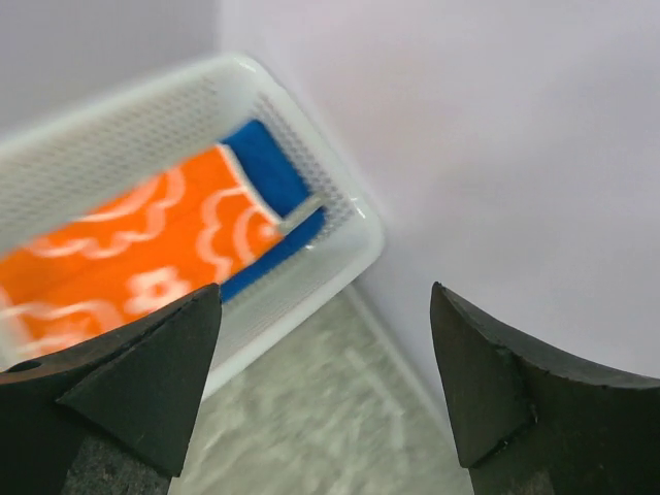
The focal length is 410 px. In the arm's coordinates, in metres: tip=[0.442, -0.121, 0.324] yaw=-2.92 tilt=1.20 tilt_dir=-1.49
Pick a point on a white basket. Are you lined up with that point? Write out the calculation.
White basket: at (60, 169)
Going straight down, the gripper lands at: (250, 338)
Offset right in the image ≈ -0.181 m
Offset up in the image ≈ 0.149 m
Image right, in the arm's axes = (cos(yaw), sin(yaw)) = (cos(-2.92), sin(-2.92)) = (-0.976, -0.220)
Image up, in the arm's axes = (-sin(yaw), cos(yaw)) = (0.220, -0.976)
Move = offset right × image right + offset up × image up = -0.181 × (-0.976, -0.220) + 0.149 × (0.220, -0.976) = (0.209, -0.106) m
New position = tip + move = (0.442, -0.121) + (0.209, -0.106) = (0.651, -0.227) m
Distance to move = √(0.209² + (-0.106)²) = 0.234 m
Lined up (within 0.02 m)? 0.234 ≥ 0.02, so no
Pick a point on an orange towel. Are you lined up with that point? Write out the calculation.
Orange towel: at (193, 224)
Going straight down, the gripper lands at: (250, 338)
Offset right in the image ≈ -0.059 m
Offset up in the image ≈ 0.114 m
Image right, in the arm's axes = (cos(yaw), sin(yaw)) = (cos(-2.92), sin(-2.92)) = (-0.976, -0.220)
Image up, in the arm's axes = (-sin(yaw), cos(yaw)) = (0.220, -0.976)
Move = offset right × image right + offset up × image up = -0.059 × (-0.976, -0.220) + 0.114 × (0.220, -0.976) = (0.083, -0.098) m
New position = tip + move = (0.442, -0.121) + (0.083, -0.098) = (0.525, -0.219) m
Distance to move = √(0.083² + (-0.098)²) = 0.128 m
Lined up (within 0.02 m)? 0.128 ≥ 0.02, so no
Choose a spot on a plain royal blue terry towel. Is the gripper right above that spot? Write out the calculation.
Plain royal blue terry towel: at (266, 165)
Going straight down, the gripper lands at: (250, 338)
Offset right in the image ≈ 0.009 m
Offset up in the image ≈ 0.188 m
Image right, in the arm's axes = (cos(yaw), sin(yaw)) = (cos(-2.92), sin(-2.92)) = (-0.976, -0.220)
Image up, in the arm's axes = (-sin(yaw), cos(yaw)) = (0.220, -0.976)
Move = offset right × image right + offset up × image up = 0.009 × (-0.976, -0.220) + 0.188 × (0.220, -0.976) = (0.033, -0.185) m
New position = tip + move = (0.442, -0.121) + (0.033, -0.185) = (0.475, -0.306) m
Distance to move = √(0.033² + (-0.185)²) = 0.188 m
Lined up (within 0.02 m)? 0.188 ≥ 0.02, so no
